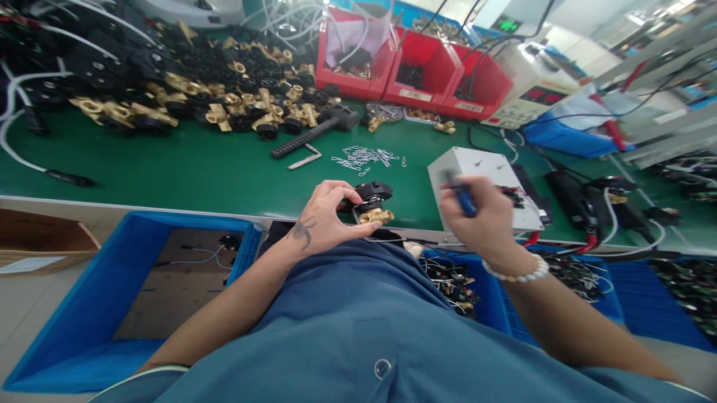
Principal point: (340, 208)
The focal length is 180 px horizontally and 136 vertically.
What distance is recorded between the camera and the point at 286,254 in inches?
7.71

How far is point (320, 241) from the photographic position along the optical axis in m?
0.198

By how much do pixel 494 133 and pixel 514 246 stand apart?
550mm

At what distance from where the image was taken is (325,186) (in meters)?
0.227

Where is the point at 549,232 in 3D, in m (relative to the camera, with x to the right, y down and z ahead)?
(0.522, 0.079, 0.443)

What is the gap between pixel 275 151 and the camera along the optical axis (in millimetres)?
302

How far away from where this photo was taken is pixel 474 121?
1.705 ft

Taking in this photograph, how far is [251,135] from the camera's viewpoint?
0.326 meters

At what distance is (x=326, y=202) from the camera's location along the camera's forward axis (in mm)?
206

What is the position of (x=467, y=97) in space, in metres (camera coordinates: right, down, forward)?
(0.356, -0.417, 0.499)

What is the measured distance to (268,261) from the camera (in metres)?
0.197

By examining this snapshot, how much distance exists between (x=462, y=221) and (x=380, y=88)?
0.442 metres

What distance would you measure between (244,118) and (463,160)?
40.2cm

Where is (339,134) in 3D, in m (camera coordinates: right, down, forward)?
(-0.004, -0.209, 0.378)

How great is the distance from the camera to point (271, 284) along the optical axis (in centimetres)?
20.2

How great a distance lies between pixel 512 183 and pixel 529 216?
0.261ft

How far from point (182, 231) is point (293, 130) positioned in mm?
886
